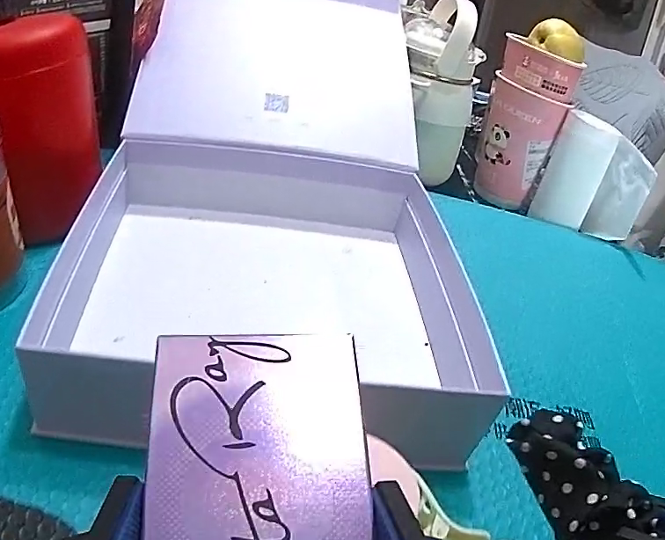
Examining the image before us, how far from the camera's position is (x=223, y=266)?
0.36 metres

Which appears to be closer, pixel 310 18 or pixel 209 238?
pixel 209 238

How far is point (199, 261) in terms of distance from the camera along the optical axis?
35.8 cm

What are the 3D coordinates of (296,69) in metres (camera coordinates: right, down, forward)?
(-0.025, -0.167, 0.426)

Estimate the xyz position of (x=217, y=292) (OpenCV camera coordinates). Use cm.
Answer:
(-7.2, 1.4, 33.6)

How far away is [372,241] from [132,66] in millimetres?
250

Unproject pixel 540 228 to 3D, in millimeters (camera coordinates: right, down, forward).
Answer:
(205, -45, 504)

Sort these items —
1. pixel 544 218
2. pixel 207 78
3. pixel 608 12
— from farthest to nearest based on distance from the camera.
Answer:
pixel 608 12 > pixel 544 218 > pixel 207 78

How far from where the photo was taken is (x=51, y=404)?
0.21 m

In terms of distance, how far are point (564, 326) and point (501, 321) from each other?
0.06m

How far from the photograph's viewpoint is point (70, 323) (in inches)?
10.65

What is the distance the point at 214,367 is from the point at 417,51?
424mm

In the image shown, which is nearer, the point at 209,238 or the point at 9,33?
the point at 9,33

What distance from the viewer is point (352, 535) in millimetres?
103

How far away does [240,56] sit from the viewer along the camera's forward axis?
0.42m

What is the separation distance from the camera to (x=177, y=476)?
10.6 centimetres

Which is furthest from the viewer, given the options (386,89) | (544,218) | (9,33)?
(544,218)

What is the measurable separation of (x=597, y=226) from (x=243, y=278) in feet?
1.29

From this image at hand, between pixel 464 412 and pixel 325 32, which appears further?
pixel 325 32

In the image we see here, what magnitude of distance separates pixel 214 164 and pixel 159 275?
0.10 meters

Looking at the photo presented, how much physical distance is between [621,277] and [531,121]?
6.74 inches

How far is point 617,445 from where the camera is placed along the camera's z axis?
0.998 ft

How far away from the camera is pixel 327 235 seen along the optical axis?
41.6 cm
